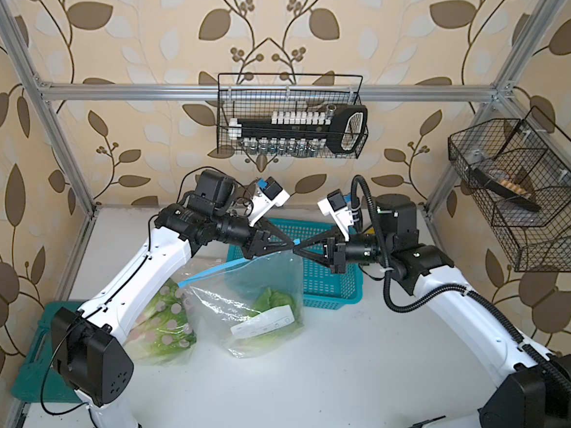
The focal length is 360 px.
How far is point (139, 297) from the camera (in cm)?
49.6
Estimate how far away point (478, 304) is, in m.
0.500
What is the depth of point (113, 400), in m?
0.500
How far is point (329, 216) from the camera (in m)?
0.661
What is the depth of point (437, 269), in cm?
56.0
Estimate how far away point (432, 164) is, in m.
1.117
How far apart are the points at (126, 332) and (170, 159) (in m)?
0.746
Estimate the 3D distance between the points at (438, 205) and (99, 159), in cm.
113.1
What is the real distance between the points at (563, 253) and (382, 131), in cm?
52.6
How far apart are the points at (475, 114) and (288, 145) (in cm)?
55.3
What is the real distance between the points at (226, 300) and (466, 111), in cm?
84.6
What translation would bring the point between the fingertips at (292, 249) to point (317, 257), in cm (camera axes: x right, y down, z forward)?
4.9, 1.5, -0.7
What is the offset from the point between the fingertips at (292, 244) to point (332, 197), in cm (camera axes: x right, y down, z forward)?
6.3, -8.4, -6.0
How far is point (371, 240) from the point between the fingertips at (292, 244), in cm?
14.7
